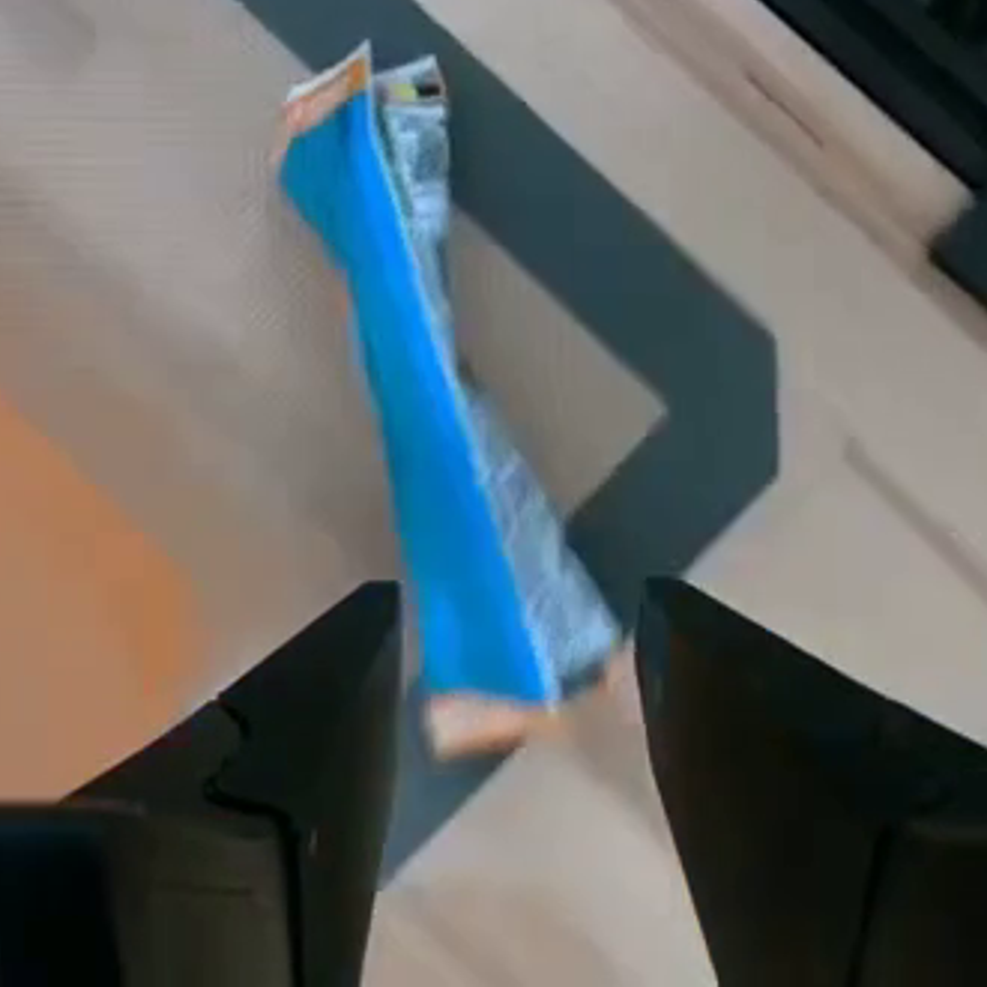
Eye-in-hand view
The approach-axis offset between the TCP and the blue bar at <438, 423> is 8 centimeters.
Seen from the wrist camera, the blue bar at <438, 423> is offset from the fingertips by 1 centimeter left.
